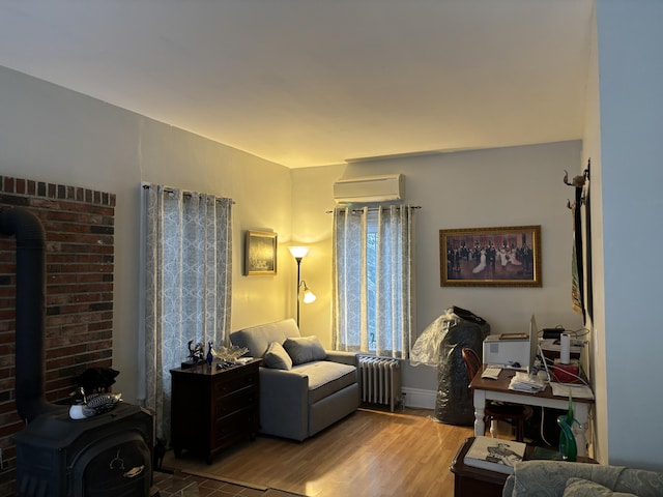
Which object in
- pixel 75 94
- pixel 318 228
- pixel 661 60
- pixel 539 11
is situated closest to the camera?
pixel 661 60

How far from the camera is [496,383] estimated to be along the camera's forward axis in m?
3.09

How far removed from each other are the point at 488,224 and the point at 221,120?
2.80m

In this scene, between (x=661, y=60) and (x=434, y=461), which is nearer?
(x=661, y=60)

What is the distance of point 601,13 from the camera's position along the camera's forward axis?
1.94 metres

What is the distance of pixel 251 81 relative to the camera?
3031mm

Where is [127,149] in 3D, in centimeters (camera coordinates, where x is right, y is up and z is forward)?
(-156, 76, 364)

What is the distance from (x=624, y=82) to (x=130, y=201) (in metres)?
3.24

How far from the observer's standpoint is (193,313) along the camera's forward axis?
4062mm

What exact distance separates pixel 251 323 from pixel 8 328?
2503mm

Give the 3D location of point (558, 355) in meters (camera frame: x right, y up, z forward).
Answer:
(1.73, -0.81, 3.61)

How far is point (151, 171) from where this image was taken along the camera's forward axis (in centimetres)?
384

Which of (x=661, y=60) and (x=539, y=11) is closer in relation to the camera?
(x=661, y=60)

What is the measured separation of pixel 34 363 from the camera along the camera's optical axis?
2.67 m

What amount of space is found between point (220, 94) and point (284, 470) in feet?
9.02

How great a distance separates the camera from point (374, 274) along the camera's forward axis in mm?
5324

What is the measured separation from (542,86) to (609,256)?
169 centimetres

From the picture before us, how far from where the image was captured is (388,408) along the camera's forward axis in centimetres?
504

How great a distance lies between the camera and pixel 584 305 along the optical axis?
125 inches

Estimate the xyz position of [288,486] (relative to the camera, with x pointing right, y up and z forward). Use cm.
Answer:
(-29, -163, 326)

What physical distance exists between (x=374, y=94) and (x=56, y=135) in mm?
2137

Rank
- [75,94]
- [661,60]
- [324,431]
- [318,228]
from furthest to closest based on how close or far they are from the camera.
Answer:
[318,228] → [324,431] → [75,94] → [661,60]

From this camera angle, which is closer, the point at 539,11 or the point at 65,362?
the point at 539,11
